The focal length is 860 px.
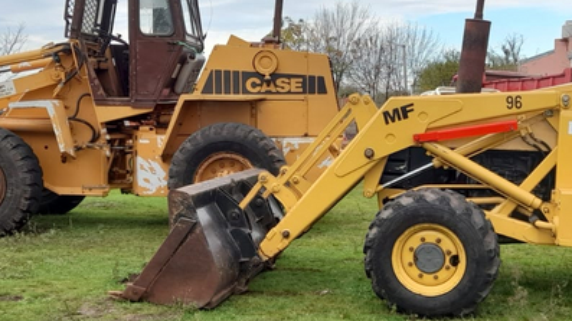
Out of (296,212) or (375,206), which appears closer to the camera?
(296,212)

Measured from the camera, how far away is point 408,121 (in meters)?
6.48

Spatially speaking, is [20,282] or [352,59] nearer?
[20,282]

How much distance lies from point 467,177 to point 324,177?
1265 millimetres

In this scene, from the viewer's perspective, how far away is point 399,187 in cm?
709

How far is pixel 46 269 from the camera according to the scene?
324 inches

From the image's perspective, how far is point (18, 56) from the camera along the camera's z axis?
37.4 feet

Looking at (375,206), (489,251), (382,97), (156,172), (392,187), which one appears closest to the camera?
(489,251)

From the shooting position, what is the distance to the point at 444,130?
6.47 m

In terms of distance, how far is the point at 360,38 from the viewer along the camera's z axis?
100 feet

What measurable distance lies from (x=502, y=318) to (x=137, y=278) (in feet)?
9.00

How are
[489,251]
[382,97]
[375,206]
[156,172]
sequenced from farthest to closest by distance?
1. [382,97]
2. [375,206]
3. [156,172]
4. [489,251]

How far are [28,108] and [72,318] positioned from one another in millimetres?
5453

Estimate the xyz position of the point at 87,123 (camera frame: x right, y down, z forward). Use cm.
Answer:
(-251, -47, 1105)

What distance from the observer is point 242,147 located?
396 inches

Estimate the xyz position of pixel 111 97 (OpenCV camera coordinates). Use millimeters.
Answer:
(-2218, -807, 11114)

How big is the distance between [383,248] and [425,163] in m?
1.42

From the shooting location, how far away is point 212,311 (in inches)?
250

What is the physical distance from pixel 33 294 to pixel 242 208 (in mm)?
1835

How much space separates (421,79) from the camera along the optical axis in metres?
30.1

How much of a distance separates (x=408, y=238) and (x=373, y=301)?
0.83 metres

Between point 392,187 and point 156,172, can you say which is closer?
point 392,187

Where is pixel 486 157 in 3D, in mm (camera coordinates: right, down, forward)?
(1582, -23, 6696)
